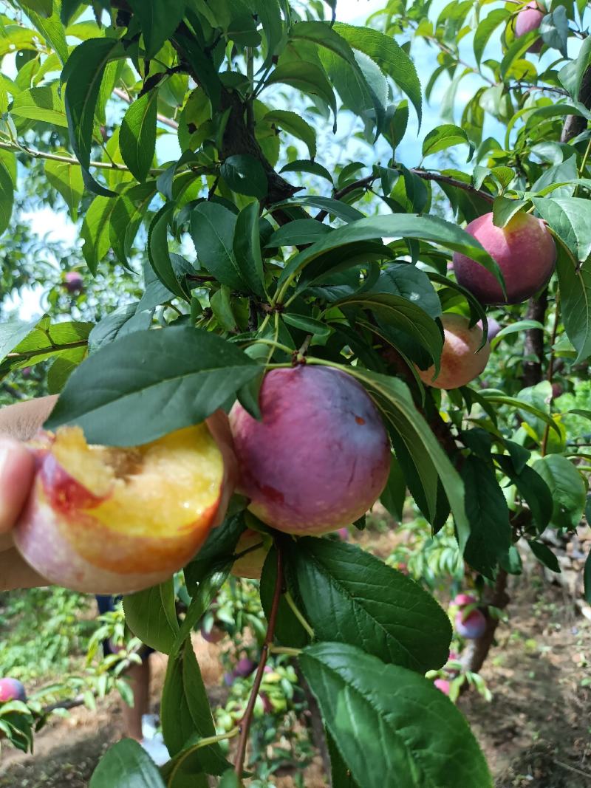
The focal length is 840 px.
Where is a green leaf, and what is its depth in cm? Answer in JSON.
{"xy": [394, 231], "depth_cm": 28.9}
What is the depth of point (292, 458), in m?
0.291
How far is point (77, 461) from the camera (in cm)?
26.8
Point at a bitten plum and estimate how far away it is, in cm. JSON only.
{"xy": [125, 506], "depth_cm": 26.6}
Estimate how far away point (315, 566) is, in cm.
33.2
